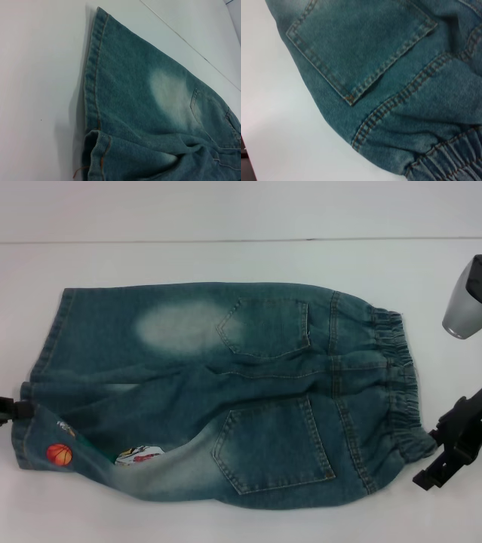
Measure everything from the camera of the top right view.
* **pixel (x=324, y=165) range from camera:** 0.24 m.
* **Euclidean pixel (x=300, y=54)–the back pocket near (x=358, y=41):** 0.08 m.
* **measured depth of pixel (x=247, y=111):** 0.29 m.
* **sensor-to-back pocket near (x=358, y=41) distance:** 0.26 m.
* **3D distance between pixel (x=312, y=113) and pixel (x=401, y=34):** 0.13 m.
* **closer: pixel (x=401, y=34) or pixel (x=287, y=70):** Pixel (x=401, y=34).
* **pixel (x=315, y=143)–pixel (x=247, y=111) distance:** 0.10 m.
